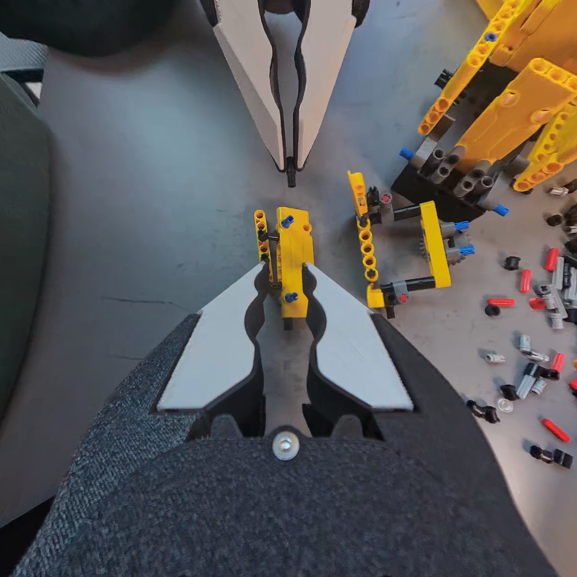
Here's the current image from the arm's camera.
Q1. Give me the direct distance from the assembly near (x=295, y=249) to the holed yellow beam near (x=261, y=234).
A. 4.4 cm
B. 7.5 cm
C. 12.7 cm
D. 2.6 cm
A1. D. 2.6 cm

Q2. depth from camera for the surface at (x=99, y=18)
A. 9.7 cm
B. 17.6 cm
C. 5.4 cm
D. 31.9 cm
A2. B. 17.6 cm

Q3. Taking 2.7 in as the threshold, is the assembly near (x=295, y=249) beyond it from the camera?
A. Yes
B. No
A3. A. Yes

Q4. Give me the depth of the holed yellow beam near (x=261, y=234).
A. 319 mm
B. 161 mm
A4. B. 161 mm

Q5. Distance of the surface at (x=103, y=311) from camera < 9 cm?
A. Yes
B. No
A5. B. No

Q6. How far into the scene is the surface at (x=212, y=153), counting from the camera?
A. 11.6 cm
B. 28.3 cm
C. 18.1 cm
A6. C. 18.1 cm

